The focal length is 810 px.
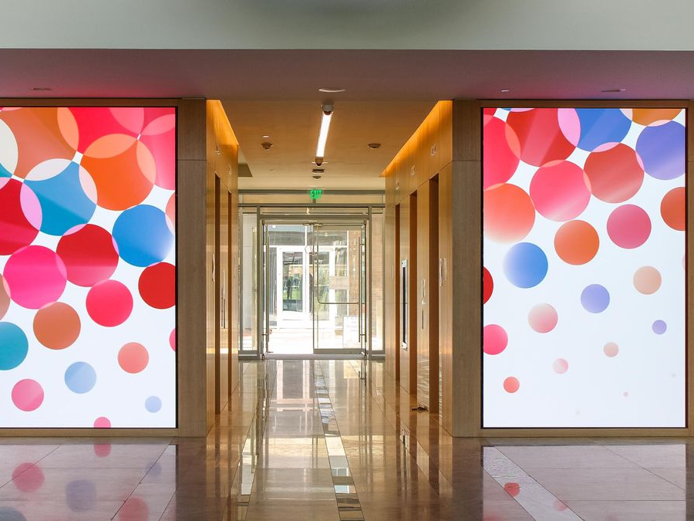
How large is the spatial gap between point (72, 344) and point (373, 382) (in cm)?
595

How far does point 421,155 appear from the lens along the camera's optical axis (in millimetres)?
11040

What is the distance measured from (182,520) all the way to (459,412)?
402 cm

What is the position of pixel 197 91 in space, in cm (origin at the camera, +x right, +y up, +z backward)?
(-155, 174, -834)

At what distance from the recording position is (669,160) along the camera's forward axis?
29.3 ft

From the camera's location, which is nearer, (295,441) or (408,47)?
(408,47)

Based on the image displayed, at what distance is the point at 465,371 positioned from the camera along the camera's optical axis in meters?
8.80

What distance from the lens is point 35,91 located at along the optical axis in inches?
329

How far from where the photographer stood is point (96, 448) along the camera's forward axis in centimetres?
800

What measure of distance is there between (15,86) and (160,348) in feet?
10.0

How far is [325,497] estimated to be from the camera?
6.15 meters

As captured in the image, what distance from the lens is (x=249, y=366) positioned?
16164mm

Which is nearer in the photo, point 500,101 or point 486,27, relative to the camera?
point 486,27

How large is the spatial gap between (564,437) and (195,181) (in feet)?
15.8

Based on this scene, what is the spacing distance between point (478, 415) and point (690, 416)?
2.31 meters

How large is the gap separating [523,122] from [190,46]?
12.7ft

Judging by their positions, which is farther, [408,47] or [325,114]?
[325,114]

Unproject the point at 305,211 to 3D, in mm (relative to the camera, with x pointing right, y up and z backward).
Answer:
(-936, 1118, -18359)

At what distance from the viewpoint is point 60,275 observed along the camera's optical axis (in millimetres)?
8677

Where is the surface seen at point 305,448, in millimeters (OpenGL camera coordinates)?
(-407, -1855, -7985)

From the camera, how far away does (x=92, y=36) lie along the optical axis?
6.69 metres
